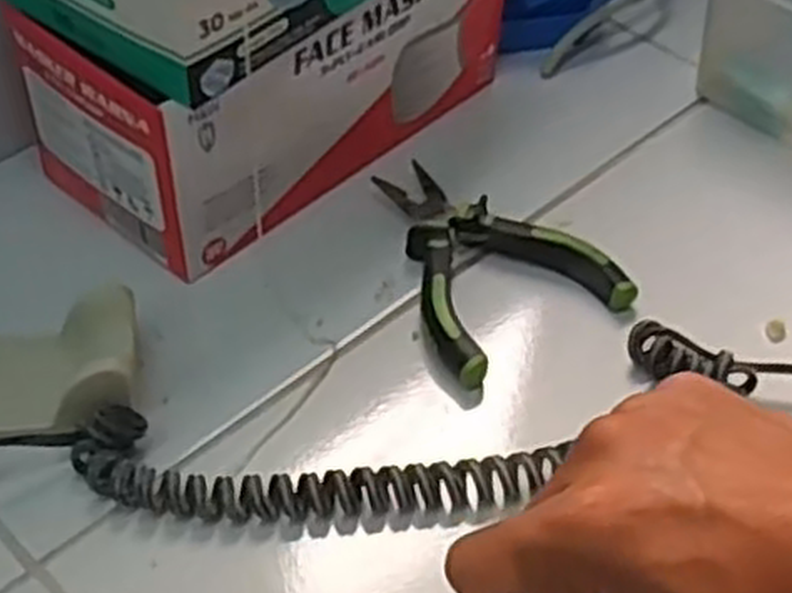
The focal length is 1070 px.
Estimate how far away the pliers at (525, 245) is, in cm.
44.0
